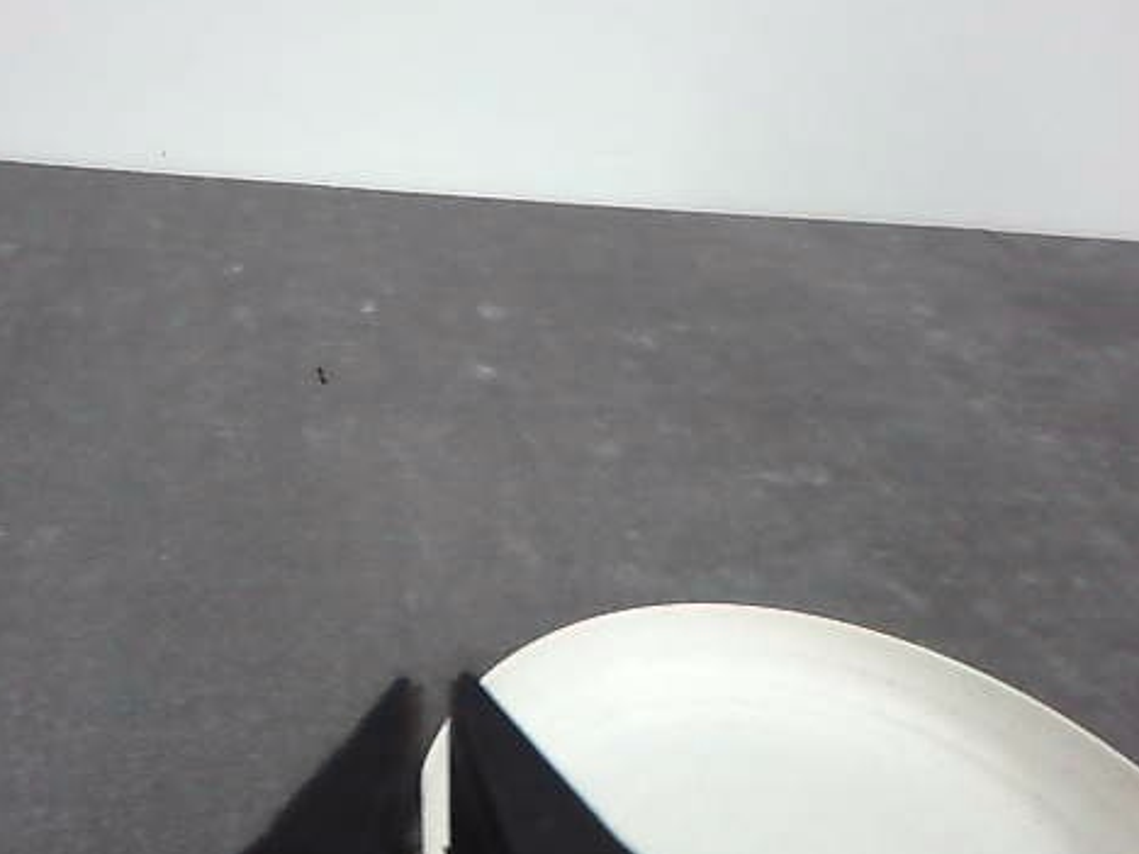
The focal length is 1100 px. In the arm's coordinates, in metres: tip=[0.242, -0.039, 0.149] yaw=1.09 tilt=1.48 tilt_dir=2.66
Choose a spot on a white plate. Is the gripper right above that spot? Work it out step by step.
White plate: at (809, 835)
Where the gripper would land: below the image
Offset right in the image ≈ 0.108 m
Offset up in the image ≈ 0.119 m
Image right, in the arm's axes = (cos(yaw), sin(yaw)) = (cos(1.09), sin(1.09)) = (0.462, 0.887)
Image up, in the arm's axes = (-sin(yaw), cos(yaw)) = (-0.887, 0.462)
Move = offset right · image right + offset up · image up = 0.108 · (0.462, 0.887) + 0.119 · (-0.887, 0.462) = (-0.056, 0.151) m
Goal = tip + move = (0.242, -0.039) + (-0.056, 0.151) = (0.186, 0.112) m
Length of the move = √((-0.056)² + 0.151²) = 0.161 m
Lined up (within 0.02 m)? 0.161 ≥ 0.02, so no
